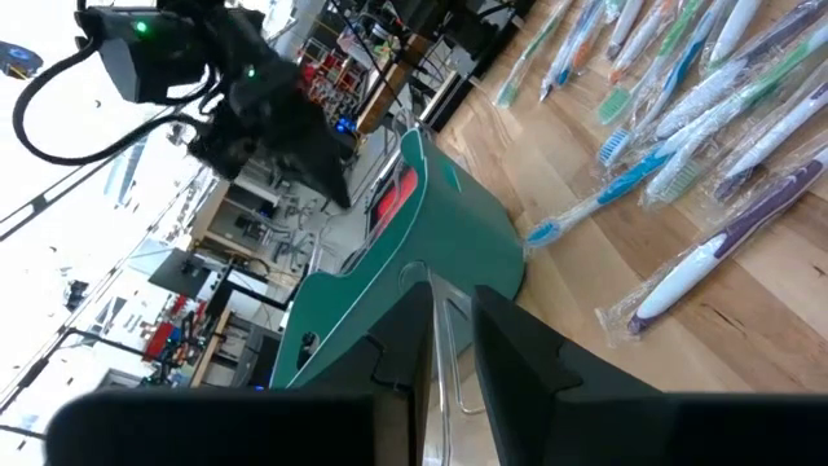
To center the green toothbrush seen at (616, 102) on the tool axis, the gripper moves 16 centimeters to the right and 4 centimeters up.
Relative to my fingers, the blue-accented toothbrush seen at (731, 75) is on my right.
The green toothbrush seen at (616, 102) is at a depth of 35 centimeters.
